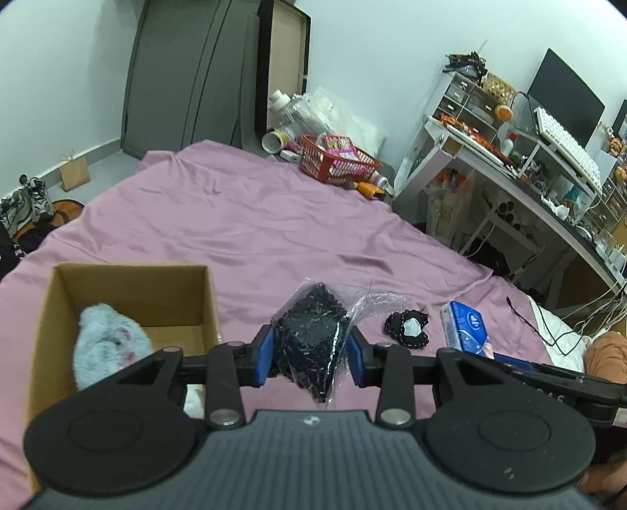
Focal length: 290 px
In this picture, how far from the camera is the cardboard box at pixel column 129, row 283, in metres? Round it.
approximately 0.23 metres
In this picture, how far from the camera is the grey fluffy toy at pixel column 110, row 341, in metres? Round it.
approximately 0.19 metres
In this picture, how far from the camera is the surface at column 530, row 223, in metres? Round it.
approximately 0.89 metres
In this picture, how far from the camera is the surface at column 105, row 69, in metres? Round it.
approximately 0.89 metres
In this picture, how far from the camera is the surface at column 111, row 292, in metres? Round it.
approximately 0.23 metres
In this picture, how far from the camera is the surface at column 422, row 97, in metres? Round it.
approximately 0.87 metres
